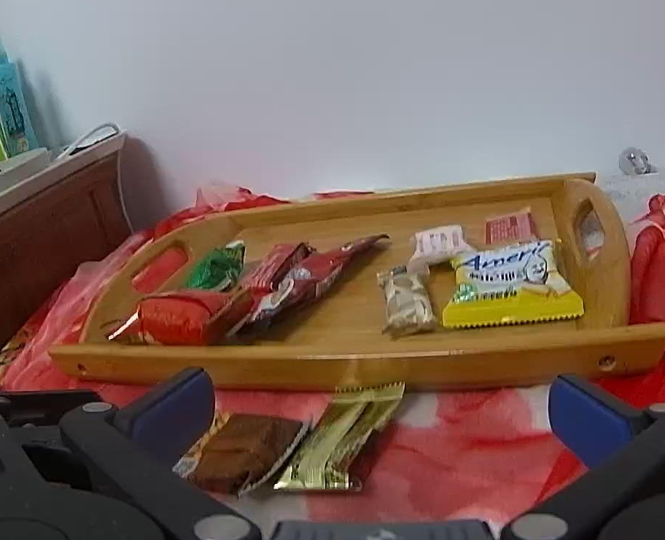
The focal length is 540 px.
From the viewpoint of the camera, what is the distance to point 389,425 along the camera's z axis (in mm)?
259

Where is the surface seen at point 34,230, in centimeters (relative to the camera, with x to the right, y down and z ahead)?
(-35.2, -4.3, 57.0)

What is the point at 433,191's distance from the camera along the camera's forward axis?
487mm

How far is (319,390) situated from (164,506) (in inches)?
9.07

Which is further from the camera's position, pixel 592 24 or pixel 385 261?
pixel 592 24

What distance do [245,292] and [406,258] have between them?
12.9 centimetres

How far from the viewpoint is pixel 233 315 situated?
13.37 inches

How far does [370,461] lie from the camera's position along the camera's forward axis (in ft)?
0.79

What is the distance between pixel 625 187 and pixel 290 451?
43.6 centimetres

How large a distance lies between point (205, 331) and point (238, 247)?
0.14 m

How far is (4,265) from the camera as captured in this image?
1.723ft

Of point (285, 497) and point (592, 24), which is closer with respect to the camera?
point (285, 497)

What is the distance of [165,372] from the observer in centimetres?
32.3

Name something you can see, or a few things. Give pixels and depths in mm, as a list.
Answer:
- yellow packet (507, 285): 304 mm
- gold packet (343, 441): 245 mm
- brown nut bar (244, 452): 246 mm
- wooden tray (361, 361): 273 mm

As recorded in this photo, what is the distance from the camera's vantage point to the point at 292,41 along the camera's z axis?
0.62 metres

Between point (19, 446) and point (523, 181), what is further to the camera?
point (523, 181)

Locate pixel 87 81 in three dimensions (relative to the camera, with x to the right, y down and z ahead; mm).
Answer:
(-377, -279, 728)

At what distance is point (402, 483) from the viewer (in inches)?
8.86
